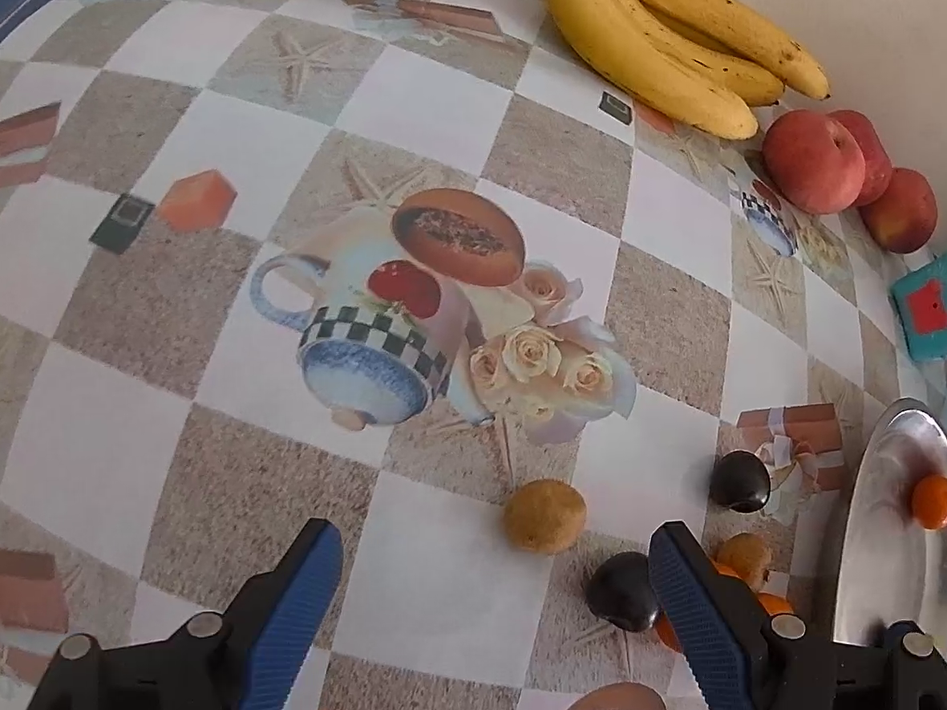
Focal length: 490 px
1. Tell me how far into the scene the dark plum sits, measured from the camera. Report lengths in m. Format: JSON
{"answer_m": 0.150}
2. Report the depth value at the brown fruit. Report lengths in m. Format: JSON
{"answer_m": 0.147}
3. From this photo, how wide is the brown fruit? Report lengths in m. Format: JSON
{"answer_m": 0.027}
